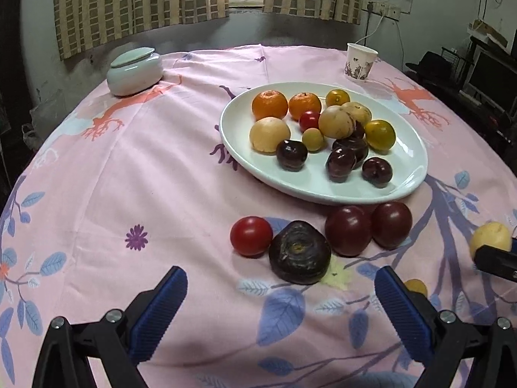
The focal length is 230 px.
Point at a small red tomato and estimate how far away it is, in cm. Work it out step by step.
Pixel: (251, 235)
Edges: (229, 237), (273, 237)
Apparent size = 273 − 229 = 44 px
Real size ≈ 3.2 cm
Depth = focal length × real size / apparent size = 230 × 3.2 / 44 = 16.7 cm
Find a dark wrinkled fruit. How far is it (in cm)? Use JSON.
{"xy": [299, 252], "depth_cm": 16.4}
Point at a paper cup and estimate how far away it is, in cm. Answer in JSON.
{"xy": [359, 62], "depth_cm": 42.2}
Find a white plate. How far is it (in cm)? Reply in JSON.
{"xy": [412, 188], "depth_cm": 19.7}
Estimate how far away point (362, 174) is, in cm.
24.4
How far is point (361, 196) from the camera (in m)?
0.221
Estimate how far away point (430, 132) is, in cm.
33.4
